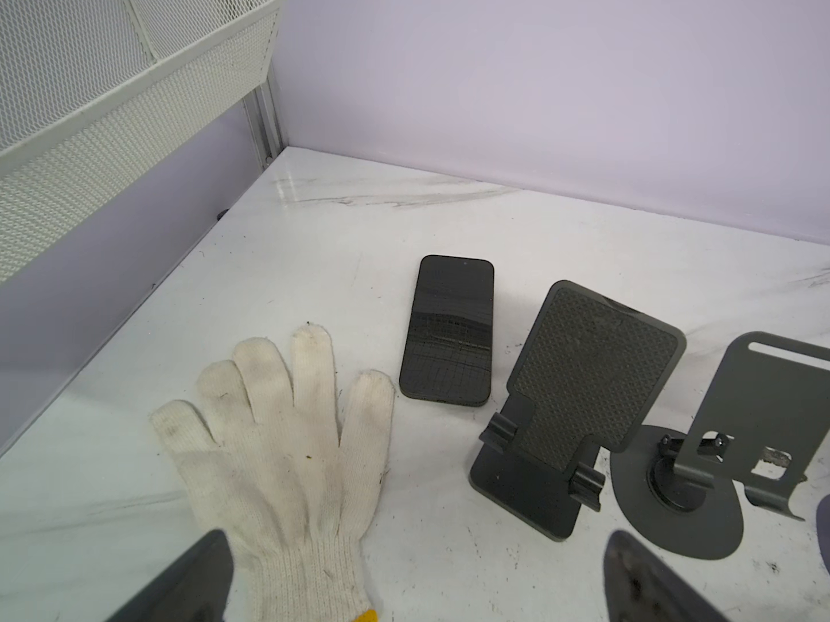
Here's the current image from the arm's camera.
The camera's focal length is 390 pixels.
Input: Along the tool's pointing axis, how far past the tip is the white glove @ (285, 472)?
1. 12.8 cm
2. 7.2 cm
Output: 1.
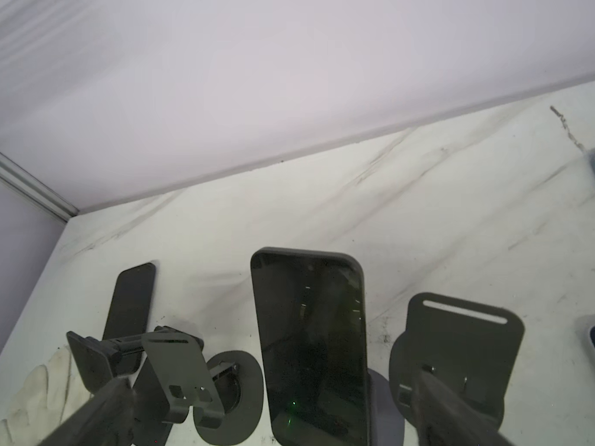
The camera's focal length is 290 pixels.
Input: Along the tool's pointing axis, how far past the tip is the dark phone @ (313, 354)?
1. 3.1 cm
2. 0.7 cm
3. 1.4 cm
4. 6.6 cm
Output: 4.
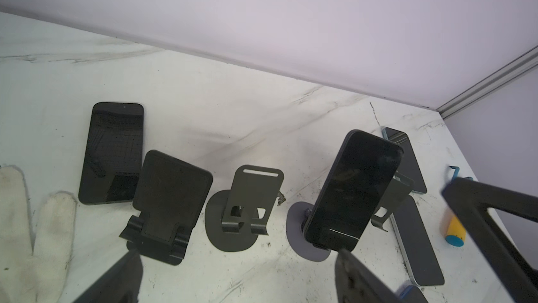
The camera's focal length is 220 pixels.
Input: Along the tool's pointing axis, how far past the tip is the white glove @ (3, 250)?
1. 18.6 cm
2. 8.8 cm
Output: 2.
